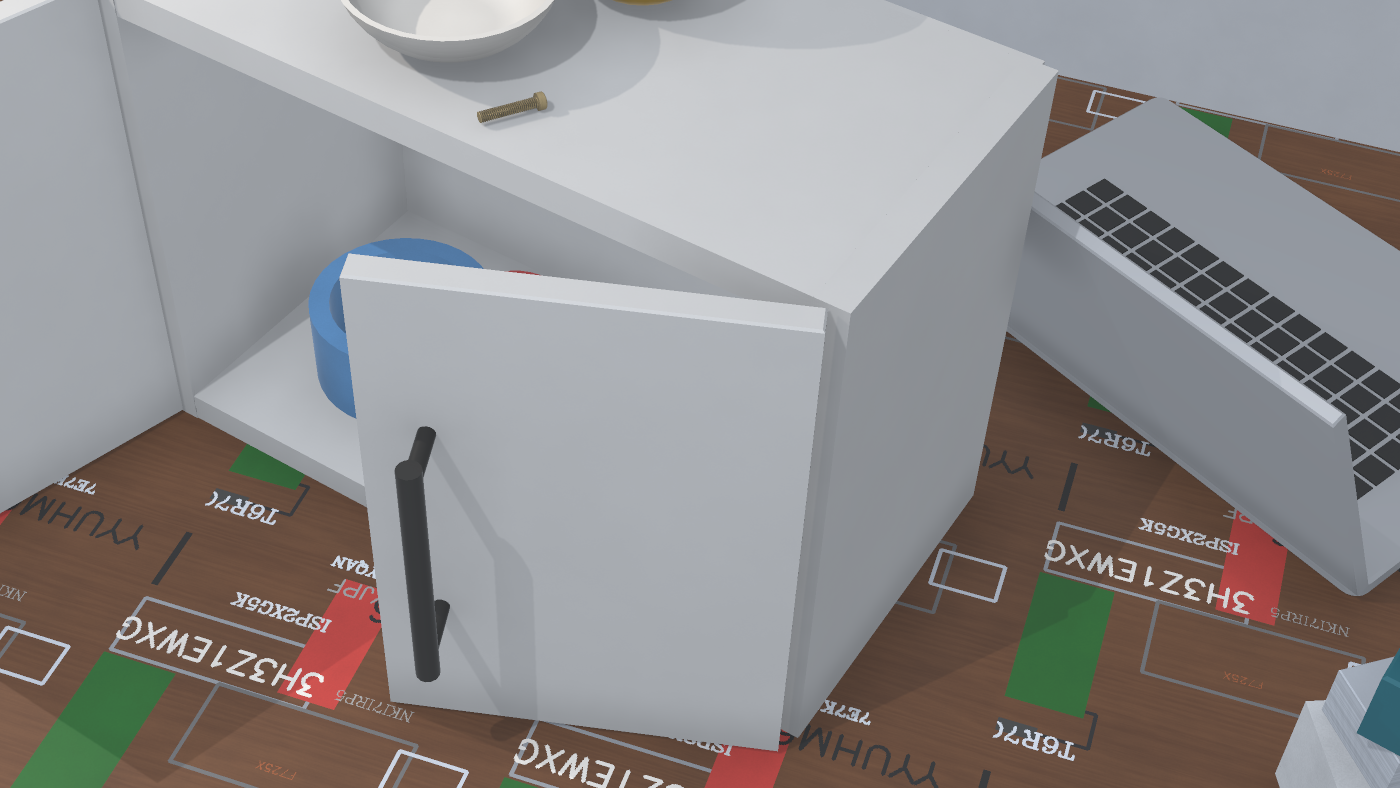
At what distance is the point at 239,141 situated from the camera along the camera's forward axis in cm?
102.5

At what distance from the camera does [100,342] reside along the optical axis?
102.2 cm

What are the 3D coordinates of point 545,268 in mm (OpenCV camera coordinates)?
(-88, -72, 1156)

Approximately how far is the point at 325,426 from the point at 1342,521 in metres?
0.515

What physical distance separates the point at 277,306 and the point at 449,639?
27.7cm

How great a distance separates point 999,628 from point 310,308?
39.3cm

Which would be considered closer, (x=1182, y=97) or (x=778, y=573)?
(x=778, y=573)

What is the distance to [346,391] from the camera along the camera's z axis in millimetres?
1063

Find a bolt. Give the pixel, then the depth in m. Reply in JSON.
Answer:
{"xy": [514, 107], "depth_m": 0.838}

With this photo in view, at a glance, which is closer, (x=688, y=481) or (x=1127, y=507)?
(x=688, y=481)

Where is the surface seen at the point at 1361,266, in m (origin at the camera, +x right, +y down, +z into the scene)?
(0.392, -0.075, 1.198)

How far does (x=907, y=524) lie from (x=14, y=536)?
1.485ft

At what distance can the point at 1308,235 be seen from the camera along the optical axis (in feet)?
3.991

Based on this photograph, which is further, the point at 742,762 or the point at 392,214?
the point at 392,214

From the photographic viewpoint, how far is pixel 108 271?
100.0 centimetres

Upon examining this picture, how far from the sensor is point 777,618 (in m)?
0.882

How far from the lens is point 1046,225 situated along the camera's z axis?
37.15 inches

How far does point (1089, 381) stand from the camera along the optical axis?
3.648ft
